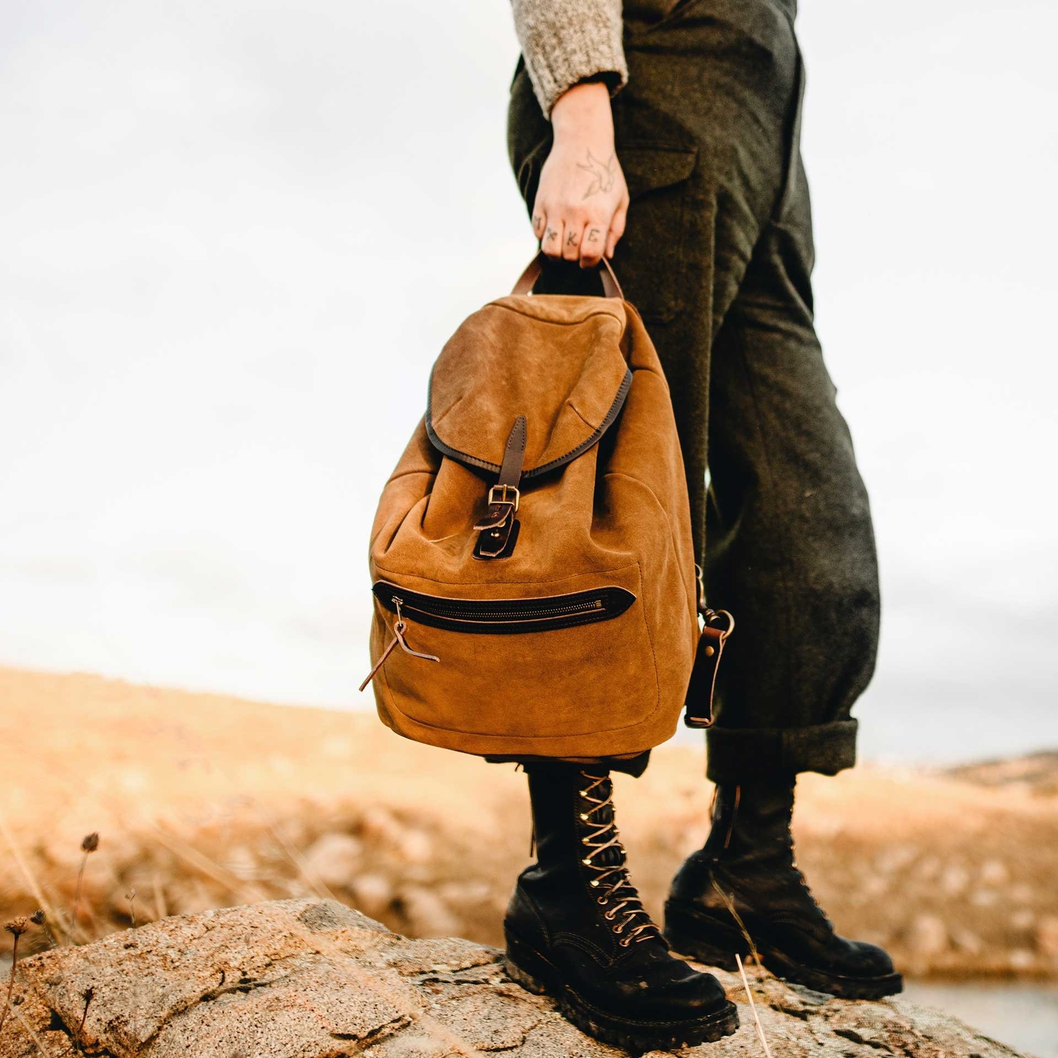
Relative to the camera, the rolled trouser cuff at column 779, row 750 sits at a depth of 1.41m.
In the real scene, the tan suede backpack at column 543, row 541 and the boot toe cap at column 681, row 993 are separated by 0.44m, point to point.
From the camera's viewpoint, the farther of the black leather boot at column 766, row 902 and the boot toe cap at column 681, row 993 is the black leather boot.
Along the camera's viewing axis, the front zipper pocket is 1.15m out.
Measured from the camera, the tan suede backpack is 1.17m away.
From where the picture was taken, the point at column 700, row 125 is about 1.33m away.
